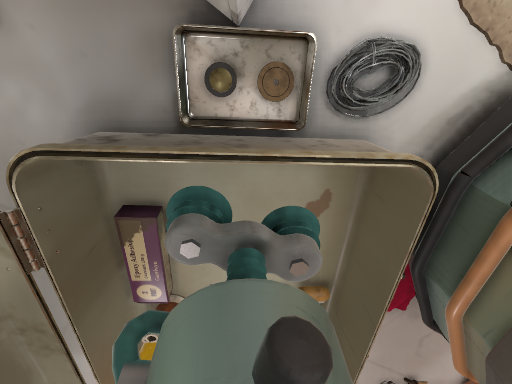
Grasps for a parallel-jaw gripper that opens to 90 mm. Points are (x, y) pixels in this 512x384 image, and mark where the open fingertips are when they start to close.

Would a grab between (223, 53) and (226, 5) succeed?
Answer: Yes

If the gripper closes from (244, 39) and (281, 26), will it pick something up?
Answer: No

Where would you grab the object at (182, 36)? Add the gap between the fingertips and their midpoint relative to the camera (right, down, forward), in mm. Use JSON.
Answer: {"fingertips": [[221, 8], [224, 84]], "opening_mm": 79, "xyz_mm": [-40, -172, 306]}

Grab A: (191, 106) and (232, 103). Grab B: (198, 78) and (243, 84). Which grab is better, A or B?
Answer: B

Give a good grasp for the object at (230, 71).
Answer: [[199, 81], [242, 78]]

